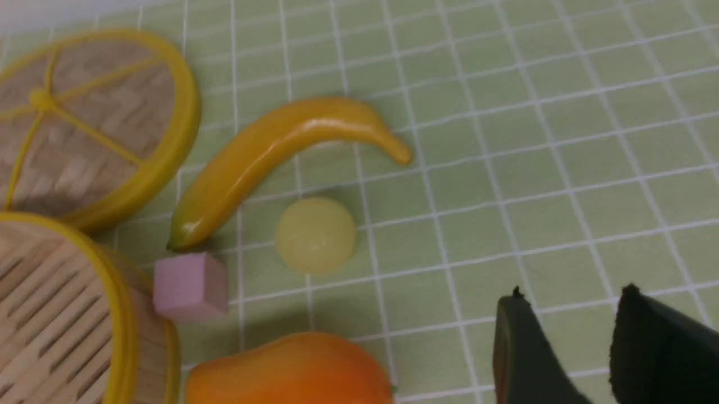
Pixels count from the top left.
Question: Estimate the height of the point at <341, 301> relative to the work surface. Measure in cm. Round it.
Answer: approx. 0 cm

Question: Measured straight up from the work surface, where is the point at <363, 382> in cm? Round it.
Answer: approx. 4 cm

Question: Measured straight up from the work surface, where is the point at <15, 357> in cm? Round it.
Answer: approx. 3 cm

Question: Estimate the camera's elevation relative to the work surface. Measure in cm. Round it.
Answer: approx. 32 cm

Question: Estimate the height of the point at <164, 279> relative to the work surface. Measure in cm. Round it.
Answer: approx. 4 cm

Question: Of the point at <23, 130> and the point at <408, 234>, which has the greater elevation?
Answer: the point at <23, 130>

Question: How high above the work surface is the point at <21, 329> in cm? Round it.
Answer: approx. 3 cm

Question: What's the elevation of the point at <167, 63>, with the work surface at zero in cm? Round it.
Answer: approx. 2 cm

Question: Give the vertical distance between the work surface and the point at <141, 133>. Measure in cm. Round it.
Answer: approx. 2 cm

